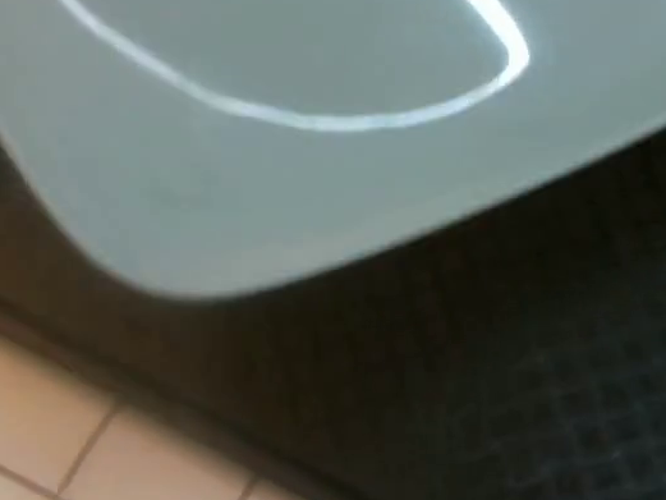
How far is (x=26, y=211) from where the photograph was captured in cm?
38.6

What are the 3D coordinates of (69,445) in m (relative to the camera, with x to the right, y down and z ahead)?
(-0.077, 0.058, 0.352)

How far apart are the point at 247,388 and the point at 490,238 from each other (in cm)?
8.7

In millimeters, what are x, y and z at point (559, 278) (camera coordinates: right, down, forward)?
(69, 9, 350)

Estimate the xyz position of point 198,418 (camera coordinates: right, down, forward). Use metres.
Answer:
(-0.039, 0.050, 0.348)

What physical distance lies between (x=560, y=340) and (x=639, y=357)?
0.077 ft

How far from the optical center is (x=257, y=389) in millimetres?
350

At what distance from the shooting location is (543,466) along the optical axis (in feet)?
1.077

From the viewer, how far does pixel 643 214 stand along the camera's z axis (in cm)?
35.4

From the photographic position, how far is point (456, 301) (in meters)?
0.352

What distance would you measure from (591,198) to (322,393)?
10.3 cm

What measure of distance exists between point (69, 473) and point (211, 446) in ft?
0.139

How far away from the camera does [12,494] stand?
13.74 inches

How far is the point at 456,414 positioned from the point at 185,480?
0.081 metres

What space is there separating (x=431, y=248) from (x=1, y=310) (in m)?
0.134

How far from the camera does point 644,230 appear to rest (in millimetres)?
352

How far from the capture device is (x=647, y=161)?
1.187ft

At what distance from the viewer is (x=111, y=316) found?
366mm
